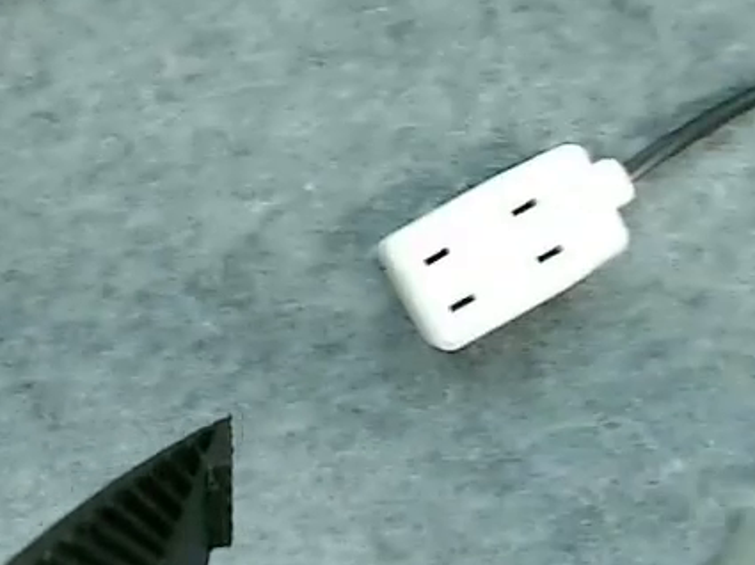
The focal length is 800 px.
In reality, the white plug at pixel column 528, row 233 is 2.9 cm wide.
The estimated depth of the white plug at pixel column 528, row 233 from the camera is 17.6 cm.
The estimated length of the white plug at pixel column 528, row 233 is 5.8 cm.
